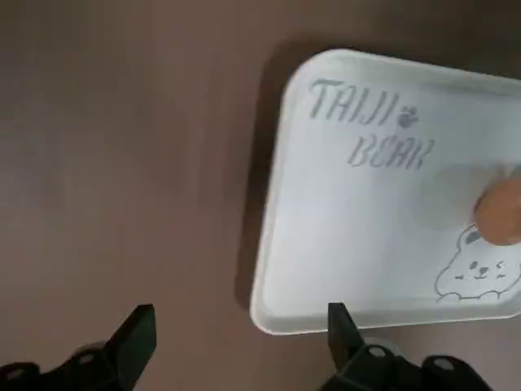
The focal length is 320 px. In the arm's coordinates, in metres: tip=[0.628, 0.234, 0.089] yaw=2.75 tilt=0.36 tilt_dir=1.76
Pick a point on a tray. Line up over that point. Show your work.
Tray: at (391, 147)
Spot straight below the gripper: (227, 227)
Error right in the picture ~ 0.121 m
Error up in the picture ~ 0.053 m
Picture right, in the arm's axes = (cos(yaw), sin(yaw)) = (cos(2.75), sin(2.75)) = (-0.924, 0.382)
Picture up, in the arm's axes = (-sin(yaw), cos(yaw)) = (-0.382, -0.924)
Move = error right * picture right + error up * picture up = 0.121 * (-0.924, 0.382) + 0.053 * (-0.382, -0.924) = (-0.132, -0.003) m
New position = tip + move = (0.628, 0.234) + (-0.132, -0.003) = (0.496, 0.231) m
Distance to move = sqrt((-0.132)**2 + (-0.003)**2) = 0.132 m
Lined up before moving (within 0.02 m)? 0.132 >= 0.02, so no
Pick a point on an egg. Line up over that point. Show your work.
Egg: at (498, 209)
Spot straight below the gripper: (227, 227)
Error right in the picture ~ 0.223 m
Error up in the picture ~ -0.003 m
Picture right, in the arm's axes = (cos(yaw), sin(yaw)) = (cos(2.75), sin(2.75)) = (-0.924, 0.382)
Picture up, in the arm's axes = (-sin(yaw), cos(yaw)) = (-0.382, -0.924)
Move = error right * picture right + error up * picture up = 0.223 * (-0.924, 0.382) + (-0.003) * (-0.382, -0.924) = (-0.205, 0.088) m
New position = tip + move = (0.628, 0.234) + (-0.205, 0.088) = (0.423, 0.322) m
Distance to move = sqrt((-0.205)**2 + 0.088**2) = 0.223 m
Lined up before moving (within 0.02 m)? 0.223 >= 0.02, so no
